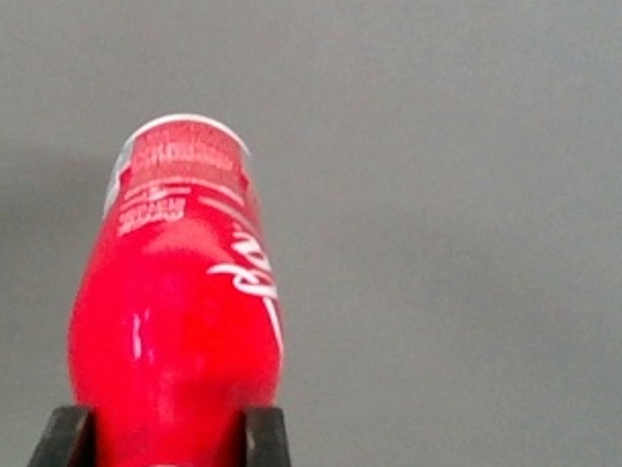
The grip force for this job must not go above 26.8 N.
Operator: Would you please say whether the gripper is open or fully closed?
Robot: The gripper's fingers are apart, with an object between them, so it is not fully closed.
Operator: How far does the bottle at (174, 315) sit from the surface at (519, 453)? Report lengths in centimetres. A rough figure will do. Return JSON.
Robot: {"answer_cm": 48}
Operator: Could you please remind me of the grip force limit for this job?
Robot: The grip force limit for this job is 26.8 N.
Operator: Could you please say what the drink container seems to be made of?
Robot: It has a smooth, shiny surface that looks like metal or plastic, though I can't be certain which.
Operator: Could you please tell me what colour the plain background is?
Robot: The background is grey.
